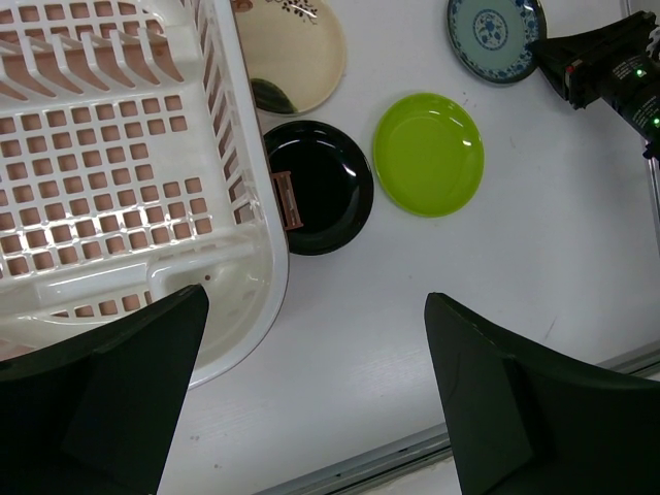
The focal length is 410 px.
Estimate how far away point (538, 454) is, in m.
0.067
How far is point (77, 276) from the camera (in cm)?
37.5
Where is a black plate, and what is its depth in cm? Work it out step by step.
Pixel: (330, 180)
Endpoints: (310, 120), (339, 248)
Size in pixels = sqrt((339 - 310)**2 + (248 - 120)**2) = 131 px
True size ~ 14.6 cm
Depth = focal length * true size / size in pixels = 410 * 14.6 / 131 = 45.7 cm
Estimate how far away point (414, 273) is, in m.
0.503
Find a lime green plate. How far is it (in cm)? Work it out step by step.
Pixel: (428, 154)
Endpoints: (429, 93), (429, 217)
Size in pixels = 217 - 93 = 124 px
True size ~ 15.1 cm
Depth = focal length * true size / size in pixels = 410 * 15.1 / 124 = 49.9 cm
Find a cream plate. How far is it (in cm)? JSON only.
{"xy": [300, 57], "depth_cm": 46.4}
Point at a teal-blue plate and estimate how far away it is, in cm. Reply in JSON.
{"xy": [494, 35], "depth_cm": 53.1}
